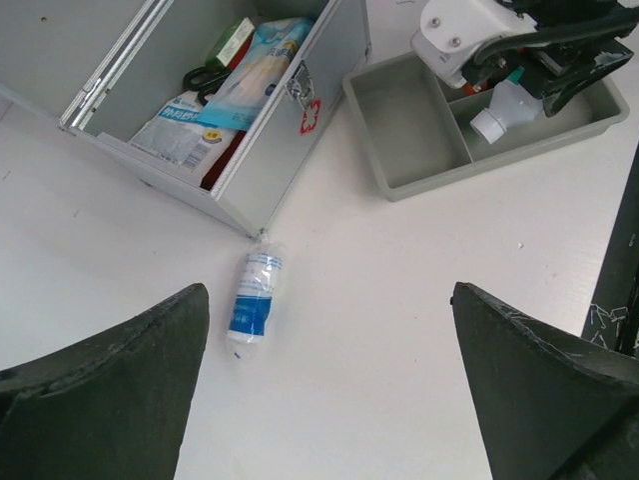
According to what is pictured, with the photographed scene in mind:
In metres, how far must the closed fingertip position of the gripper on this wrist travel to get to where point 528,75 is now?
0.236

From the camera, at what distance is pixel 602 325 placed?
1.186 ft

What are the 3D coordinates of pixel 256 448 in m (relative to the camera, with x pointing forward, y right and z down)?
(0.380, -0.056, 0.184)

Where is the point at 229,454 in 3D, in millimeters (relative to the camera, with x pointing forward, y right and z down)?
(383, -80, 191)

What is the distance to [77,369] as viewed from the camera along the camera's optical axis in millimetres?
79

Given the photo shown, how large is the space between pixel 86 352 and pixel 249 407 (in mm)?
330

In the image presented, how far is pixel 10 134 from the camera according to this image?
1.801 ft

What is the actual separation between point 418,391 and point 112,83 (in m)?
0.388

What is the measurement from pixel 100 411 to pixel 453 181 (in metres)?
0.383

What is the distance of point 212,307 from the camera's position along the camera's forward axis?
428 millimetres

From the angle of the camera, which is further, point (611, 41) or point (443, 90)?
point (443, 90)

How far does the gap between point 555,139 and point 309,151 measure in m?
0.239

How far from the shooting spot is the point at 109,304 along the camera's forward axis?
45.2 centimetres

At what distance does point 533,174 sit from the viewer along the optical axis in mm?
407

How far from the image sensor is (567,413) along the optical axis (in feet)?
0.245

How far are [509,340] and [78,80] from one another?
1.422 ft

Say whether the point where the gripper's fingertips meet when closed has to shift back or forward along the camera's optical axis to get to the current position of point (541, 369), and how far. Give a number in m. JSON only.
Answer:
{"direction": "back", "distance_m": 0.065}

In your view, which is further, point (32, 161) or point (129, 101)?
point (32, 161)

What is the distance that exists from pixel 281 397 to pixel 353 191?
0.209 m

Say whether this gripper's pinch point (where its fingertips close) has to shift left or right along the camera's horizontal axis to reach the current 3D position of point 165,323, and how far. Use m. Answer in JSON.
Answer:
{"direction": "left", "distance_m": 0.043}

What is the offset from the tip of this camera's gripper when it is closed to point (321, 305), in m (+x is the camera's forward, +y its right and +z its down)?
(0.258, -0.001, 0.043)

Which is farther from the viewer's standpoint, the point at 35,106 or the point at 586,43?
the point at 35,106

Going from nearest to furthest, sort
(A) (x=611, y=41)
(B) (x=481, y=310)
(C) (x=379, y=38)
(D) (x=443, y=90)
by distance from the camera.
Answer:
(B) (x=481, y=310)
(A) (x=611, y=41)
(D) (x=443, y=90)
(C) (x=379, y=38)

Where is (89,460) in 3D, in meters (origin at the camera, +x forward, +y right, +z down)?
(0.078, -0.041, 0.040)

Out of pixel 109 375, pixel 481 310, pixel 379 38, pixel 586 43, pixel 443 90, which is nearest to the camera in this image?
pixel 109 375

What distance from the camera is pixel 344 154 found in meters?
0.451

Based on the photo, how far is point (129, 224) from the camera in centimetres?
47.6
